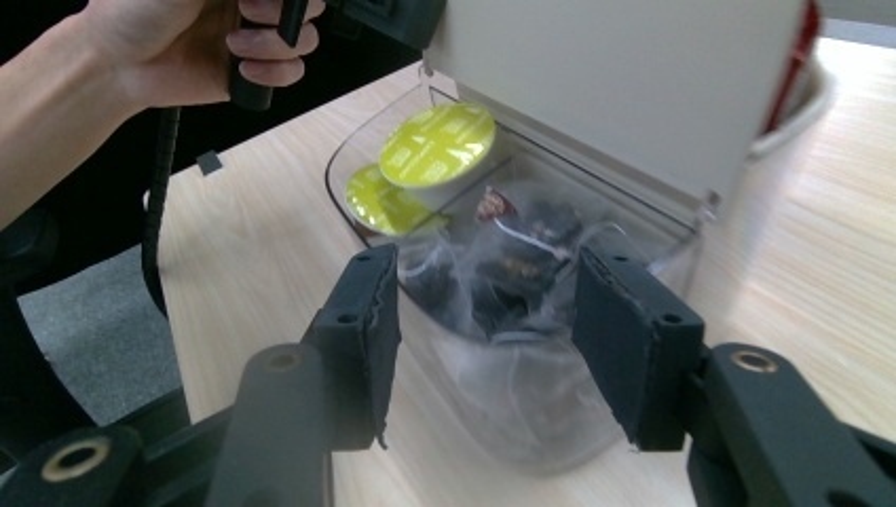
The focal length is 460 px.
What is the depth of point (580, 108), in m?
0.153
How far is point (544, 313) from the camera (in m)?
0.154
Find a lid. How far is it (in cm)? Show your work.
Pixel: (436, 146)
Opposite edges: (382, 172), (492, 117)
Apparent span = √((492 − 382)² + (172 − 117)²) = 123 px
Actual span ≈ 5.4 cm
Distance = focal length × actual span ÷ apparent span = 460 × 5.4 ÷ 123 = 20.2 cm
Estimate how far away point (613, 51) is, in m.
0.132
